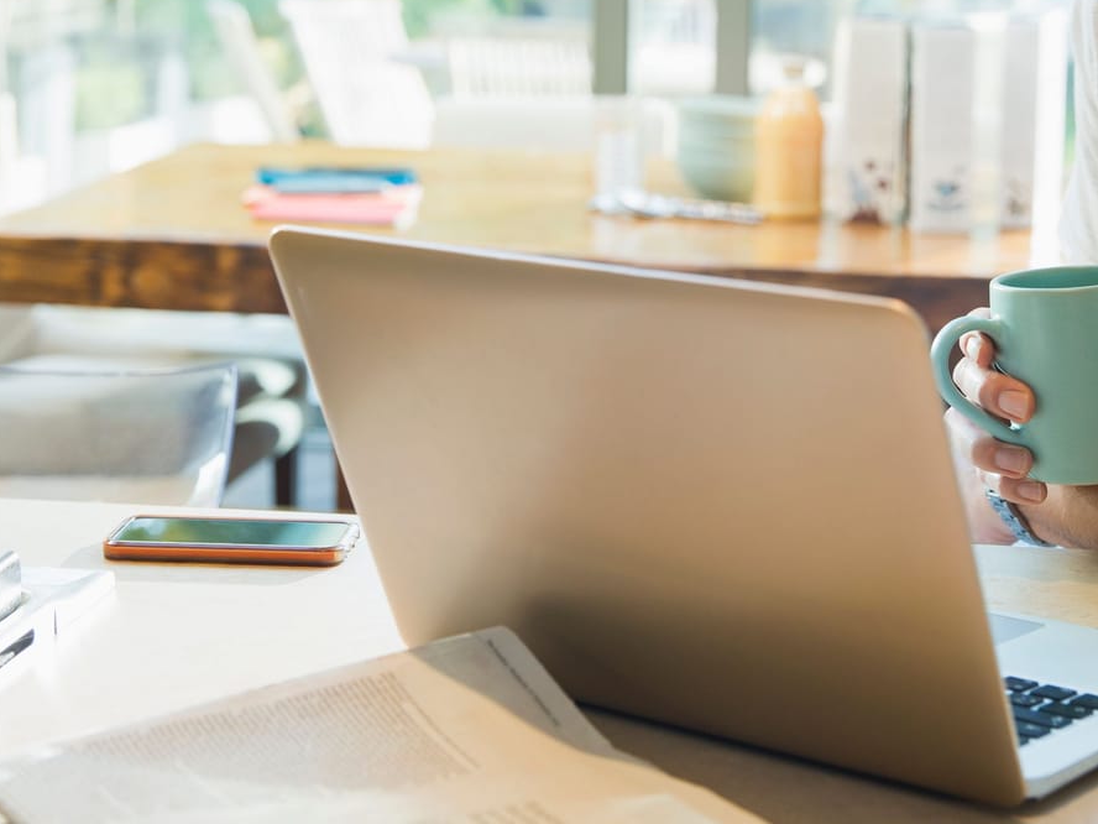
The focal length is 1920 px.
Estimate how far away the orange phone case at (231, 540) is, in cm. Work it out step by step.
Opposite edges: (105, 540), (356, 540)
Physical span ≈ 13.2 cm
Span in pixels = 356 - 105 = 251 px
Depth = focal length × physical span / span in pixels = 1920 × 13.2 / 251 = 101.0 cm
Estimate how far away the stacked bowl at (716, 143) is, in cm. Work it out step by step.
Opposite edges: (717, 95), (717, 202)
Physical span ≈ 14.0 cm
Span in pixels = 202 - 95 = 107 px
Depth = focal length × physical span / span in pixels = 1920 × 14.0 / 107 = 251.2 cm
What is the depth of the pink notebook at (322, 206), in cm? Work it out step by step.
Opposite edges: (245, 207), (419, 206)
Physical span ≈ 22.1 cm
Span in pixels = √((419 - 245)² + (207 - 206)²) = 174 px
Depth = focal length × physical span / span in pixels = 1920 × 22.1 / 174 = 243.9 cm
